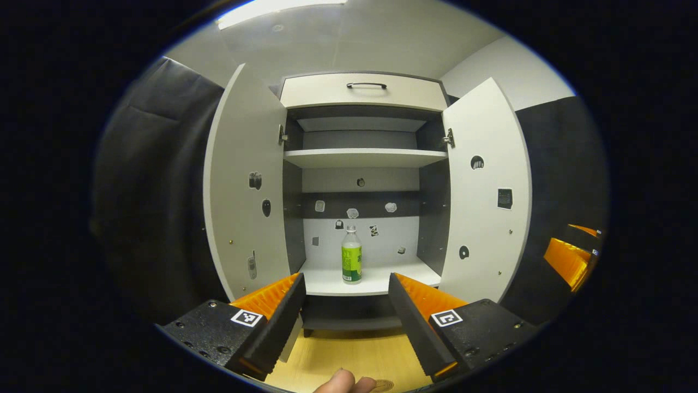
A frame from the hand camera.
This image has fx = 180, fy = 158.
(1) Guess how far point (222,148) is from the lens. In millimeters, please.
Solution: 186mm
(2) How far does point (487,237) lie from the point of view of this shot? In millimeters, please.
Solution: 264mm
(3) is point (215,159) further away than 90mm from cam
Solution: yes
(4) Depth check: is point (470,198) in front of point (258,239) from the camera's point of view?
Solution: no
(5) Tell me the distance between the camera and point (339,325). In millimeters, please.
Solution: 465mm
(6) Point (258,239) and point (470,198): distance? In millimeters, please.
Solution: 466mm
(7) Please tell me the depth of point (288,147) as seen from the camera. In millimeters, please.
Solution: 475mm
